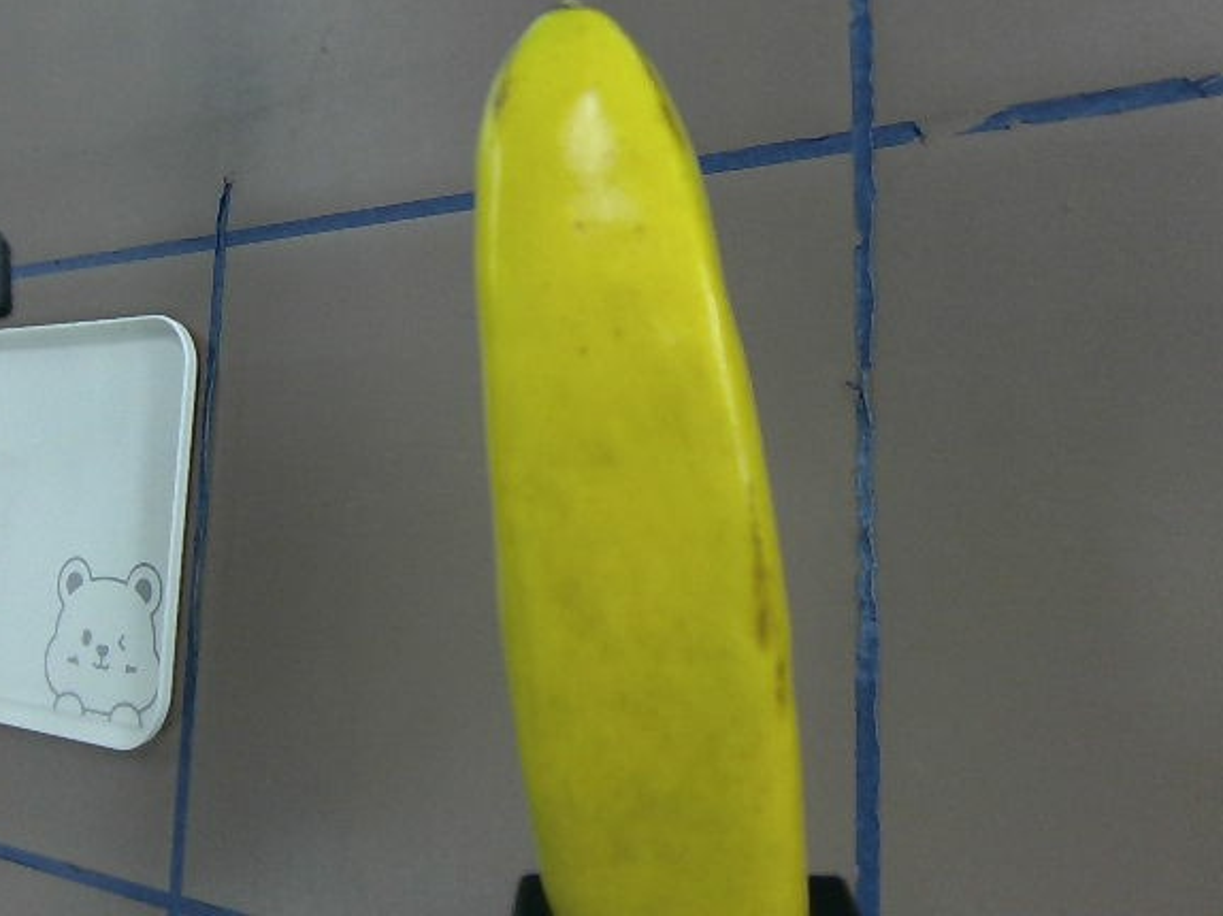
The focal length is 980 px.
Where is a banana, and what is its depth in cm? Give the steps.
Pixel: (644, 608)
Endpoints: (491, 474), (760, 452)
Size in the image = √((760 − 491)² + (474 − 452)²) = 270 px
Real size ≈ 3.6 cm
Depth = focal length × real size / size in the image = 980 × 3.6 / 270 = 13.1 cm
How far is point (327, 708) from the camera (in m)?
0.542
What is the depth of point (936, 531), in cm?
40.6
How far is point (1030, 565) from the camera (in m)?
0.389
